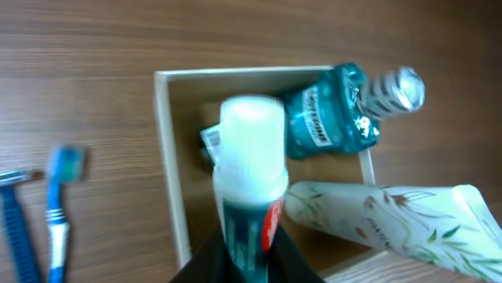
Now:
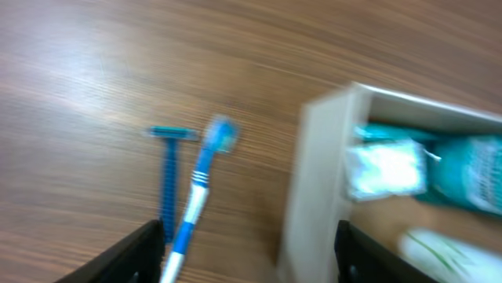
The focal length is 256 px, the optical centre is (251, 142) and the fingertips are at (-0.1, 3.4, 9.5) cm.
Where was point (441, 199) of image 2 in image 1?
[305, 149]
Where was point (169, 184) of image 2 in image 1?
[17, 236]
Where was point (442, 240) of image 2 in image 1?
[310, 187]
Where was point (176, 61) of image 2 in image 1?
out of view
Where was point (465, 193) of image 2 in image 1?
[311, 137]
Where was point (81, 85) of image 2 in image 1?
out of view
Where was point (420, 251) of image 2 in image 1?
[296, 204]
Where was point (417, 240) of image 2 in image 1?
[294, 195]
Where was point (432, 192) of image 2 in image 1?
[298, 146]
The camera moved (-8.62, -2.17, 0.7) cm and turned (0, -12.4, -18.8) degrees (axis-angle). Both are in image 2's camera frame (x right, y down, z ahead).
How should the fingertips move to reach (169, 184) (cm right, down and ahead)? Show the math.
Match in image 1: (17, 236)
Lens distortion: small
Corrected for the turn = (17, 236) rotated by (0, 12.4, 18.8) degrees = (88, 162)
Shift in x = 88 − 169 = -81 px
Pixels from centre = 88 − 251 = -163 px
Depth = (focal length × move right − pixels from centre × move ahead) ÷ shift = (256 × (-8.62) − (-163) × 0.7) ÷ (-81) = (-2206.72 − (-114.1)) ÷ (-81) = -2092.62 ÷ (-81) = 25.8 cm
Right of the camera = (x − centre x) × depth ÷ focal length = (169 − 251) × 25.8 ÷ 256 = -8.3 cm
Down from the camera = (y − centre y) × depth ÷ focal length = (184 − 142) × 25.8 ÷ 256 = 4.2 cm
Offset = (right, down, depth) − fingertips = (-8.3, 4.2, 25.8) − (-0.1, 3.4, 9.5) = (-8.2, 0.8, 16.3) cm
Would the fingertips close on that exact spot? no
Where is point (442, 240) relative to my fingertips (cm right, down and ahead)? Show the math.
Match in image 1: (310, 187)
Lens distortion: small
Corrected for the turn = (310, 187) rotated by (0, 12.4, 18.8) degrees = (352, 217)
Shift in x = 352 − 442 = -90 px
Pixels from centre = 352 − 251 = 101 px
Depth = (focal length × move right − pixels from centre × move ahead) ÷ shift = (256 × (-8.62) − 101 × 0.7) ÷ (-90) = (-2206.72 − 70.7) ÷ (-90) = -2277.42 ÷ (-90) = 25.3 cm
Right of the camera ≈ 19.2 cm
Down from the camera ≈ 9.8 cm
Offset = (right, down, depth) − fingertips = (19.2, 9.8, 25.3) − (-0.1, 3.4, 9.5) = (19.3, 6.4, 15.8) cm
Would the fingertips close on that exact spot? no
